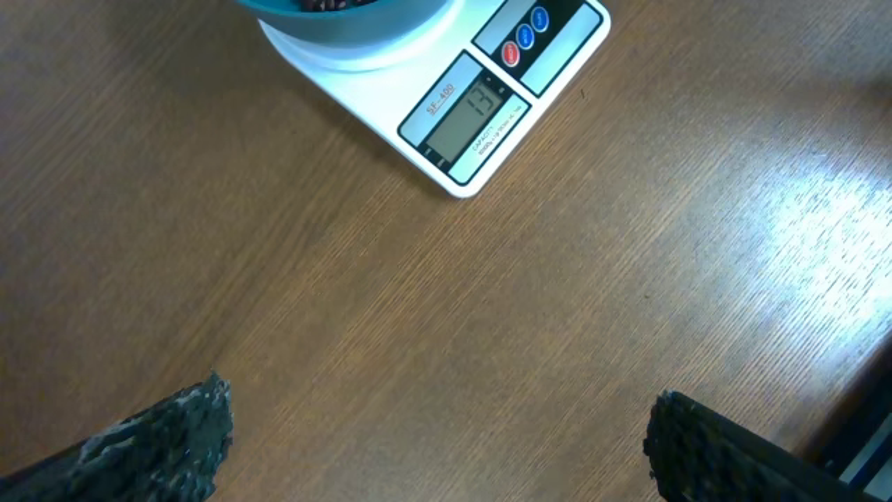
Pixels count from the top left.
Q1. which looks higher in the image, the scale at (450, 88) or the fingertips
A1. The scale at (450, 88).

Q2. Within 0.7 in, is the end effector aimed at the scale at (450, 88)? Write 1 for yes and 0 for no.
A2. 0

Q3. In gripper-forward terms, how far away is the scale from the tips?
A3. 9.0 in.

